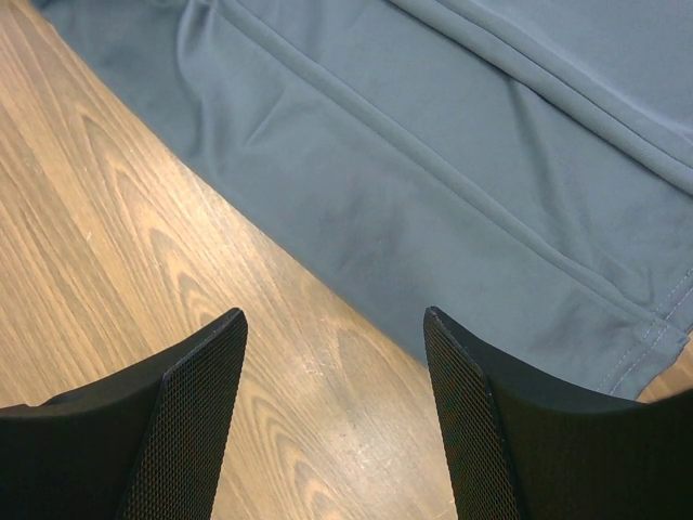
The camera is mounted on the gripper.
1. If you measured straight from the spot at pixel (95, 321) to the spot at pixel (512, 208) with a ruler, what would you get in centimeters?
27.2
2. What depth would a depth sensor at the camera report for the spot at pixel (512, 208) in centimeters?
24.3
3. does the spot at pixel (239, 124) sit closer to the lens than the spot at pixel (97, 402) does
No
4. For this photo, is the spot at pixel (656, 428) or the spot at pixel (126, 307) closer to the camera?
spot at pixel (656, 428)
5. Depth of the spot at pixel (501, 490) from the viewer in centimeters?
7.6
